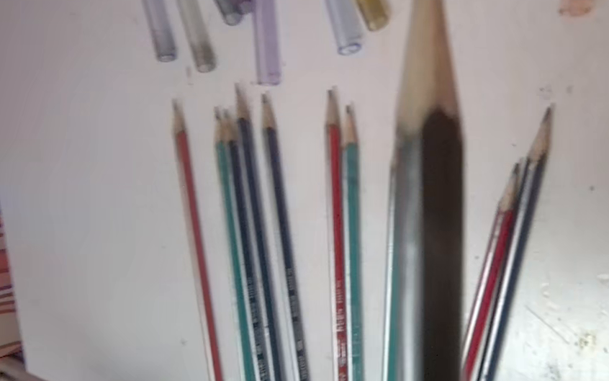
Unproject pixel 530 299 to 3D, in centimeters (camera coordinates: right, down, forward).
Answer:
(9.0, 4.0, 17.6)

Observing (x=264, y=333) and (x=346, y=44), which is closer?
(x=346, y=44)

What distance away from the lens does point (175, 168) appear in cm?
34.6

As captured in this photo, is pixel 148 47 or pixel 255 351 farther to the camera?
pixel 148 47

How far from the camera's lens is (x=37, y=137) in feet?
1.595

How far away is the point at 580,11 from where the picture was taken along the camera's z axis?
15.7 centimetres

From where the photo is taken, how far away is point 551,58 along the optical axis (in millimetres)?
165

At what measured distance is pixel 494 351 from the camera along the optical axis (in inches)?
7.42

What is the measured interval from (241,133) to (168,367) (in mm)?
178

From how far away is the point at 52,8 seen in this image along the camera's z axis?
44.4 centimetres

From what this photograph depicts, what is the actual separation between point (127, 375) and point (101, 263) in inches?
3.27

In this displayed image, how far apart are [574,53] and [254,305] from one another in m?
0.215

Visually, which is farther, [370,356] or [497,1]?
[370,356]

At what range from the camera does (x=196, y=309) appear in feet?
1.123

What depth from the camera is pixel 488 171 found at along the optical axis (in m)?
0.187

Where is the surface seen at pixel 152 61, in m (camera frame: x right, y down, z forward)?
(-0.089, -0.075, 0.353)

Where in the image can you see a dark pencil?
[435,212]

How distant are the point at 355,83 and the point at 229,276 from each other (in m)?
0.143
